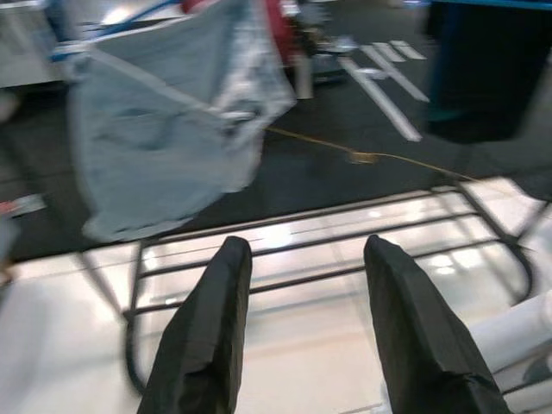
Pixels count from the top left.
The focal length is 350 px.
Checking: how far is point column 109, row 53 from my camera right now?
about 355 millimeters

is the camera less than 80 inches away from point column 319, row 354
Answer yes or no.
yes

